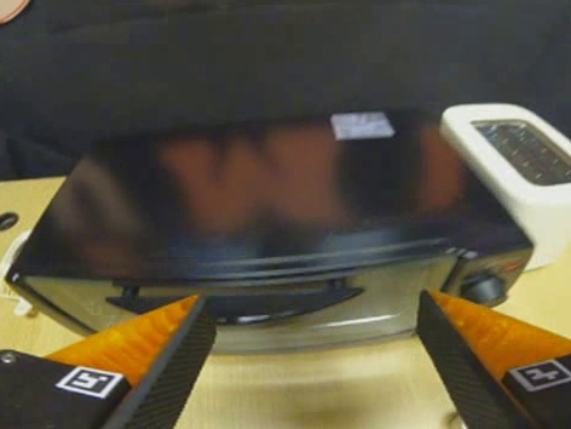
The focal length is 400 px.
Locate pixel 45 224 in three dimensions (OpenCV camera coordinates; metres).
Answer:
(-0.201, 0.016, 0.289)

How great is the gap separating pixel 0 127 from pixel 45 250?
0.718 meters

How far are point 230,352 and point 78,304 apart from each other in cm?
16.1

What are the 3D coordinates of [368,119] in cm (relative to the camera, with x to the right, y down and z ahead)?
(8.6, -11.2, 39.3)

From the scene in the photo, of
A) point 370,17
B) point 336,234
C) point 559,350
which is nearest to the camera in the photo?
point 559,350

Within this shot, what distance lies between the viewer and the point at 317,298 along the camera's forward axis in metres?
0.249

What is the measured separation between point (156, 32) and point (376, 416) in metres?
0.697

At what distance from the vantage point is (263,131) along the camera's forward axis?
1.268 ft

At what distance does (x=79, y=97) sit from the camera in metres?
0.680

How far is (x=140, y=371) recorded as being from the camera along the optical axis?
10.0 centimetres

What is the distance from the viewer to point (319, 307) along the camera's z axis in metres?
0.253

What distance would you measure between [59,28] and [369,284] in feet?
2.330

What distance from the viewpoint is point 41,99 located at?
680 mm

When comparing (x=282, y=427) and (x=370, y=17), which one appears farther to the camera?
(x=370, y=17)

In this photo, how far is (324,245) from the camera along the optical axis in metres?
0.250

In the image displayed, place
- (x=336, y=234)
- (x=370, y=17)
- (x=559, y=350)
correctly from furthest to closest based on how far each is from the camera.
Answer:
(x=370, y=17) → (x=336, y=234) → (x=559, y=350)

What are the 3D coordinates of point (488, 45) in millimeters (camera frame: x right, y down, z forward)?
(374, -349, 598)

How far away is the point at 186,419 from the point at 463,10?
78.2cm

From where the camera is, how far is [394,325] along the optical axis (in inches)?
13.54

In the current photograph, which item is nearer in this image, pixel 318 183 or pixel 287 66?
pixel 318 183

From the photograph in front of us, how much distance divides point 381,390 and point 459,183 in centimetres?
23.1

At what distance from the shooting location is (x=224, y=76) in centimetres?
65.7
